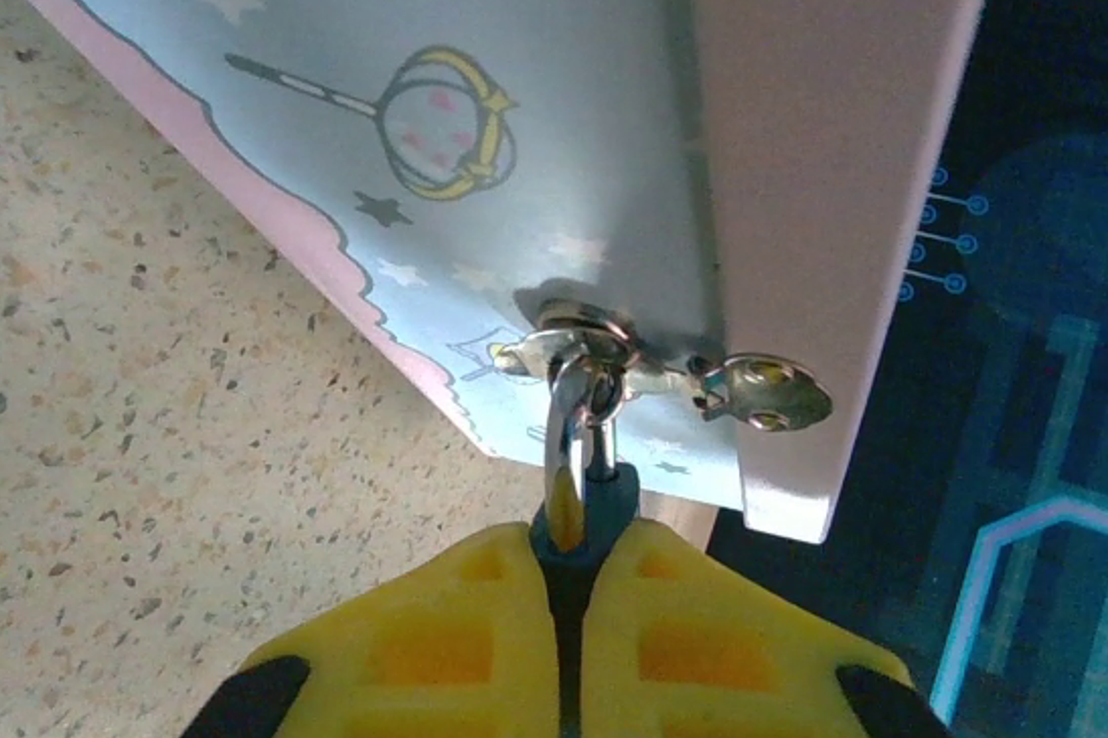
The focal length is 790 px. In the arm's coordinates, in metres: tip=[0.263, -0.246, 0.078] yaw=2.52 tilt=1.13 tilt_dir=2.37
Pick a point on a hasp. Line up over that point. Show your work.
Hasp: at (586, 331)
Where the gripper would land: (165, 401)
Gap right in the image: about 0.017 m
Gap up in the image: about 0.022 m
Image right, in the arm's axes = (cos(yaw), sin(yaw)) = (cos(2.52), sin(2.52)) = (-0.813, 0.582)
Image up, in the arm's axes = (-sin(yaw), cos(yaw)) = (-0.582, -0.813)
Move = gap right * image right + gap up * image up = 0.017 * (-0.813, 0.582) + 0.022 * (-0.582, -0.813) = (-0.027, -0.008) m
Goal = tip + move = (0.263, -0.246) + (-0.027, -0.008) = (0.236, -0.254) m
Length of the move = sqrt((-0.027)^2 + (-0.008)^2) = 0.028 m
Lined up already (within 0.02 m)? 0.028 >= 0.02, so no
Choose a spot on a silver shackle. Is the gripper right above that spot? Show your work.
Silver shackle: at (568, 408)
Where the gripper would land: (165, 401)
Gap right in the image: about 0.007 m
Gap up in the image: about 0.020 m
Image right, in the arm's axes = (cos(yaw), sin(yaw)) = (cos(2.52), sin(2.52)) = (-0.813, 0.582)
Image up, in the arm's axes = (-sin(yaw), cos(yaw)) = (-0.582, -0.813)
Move = gap right * image right + gap up * image up = 0.007 * (-0.813, 0.582) + 0.020 * (-0.582, -0.813) = (-0.017, -0.012) m
Goal = tip + move = (0.263, -0.246) + (-0.017, -0.012) = (0.246, -0.258) m
Length of the move = sqrt((-0.017)^2 + (-0.012)^2) = 0.021 m
Lined up (within 0.02 m)? 0.021 >= 0.02, so no
